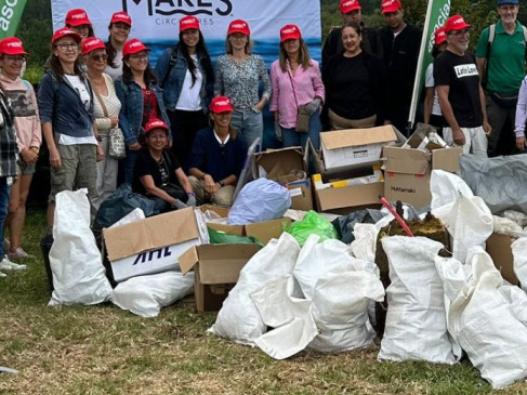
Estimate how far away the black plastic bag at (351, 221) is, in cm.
529.7
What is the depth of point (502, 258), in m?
4.555
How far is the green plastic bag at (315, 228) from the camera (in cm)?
511.7
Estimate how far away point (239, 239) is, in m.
5.143
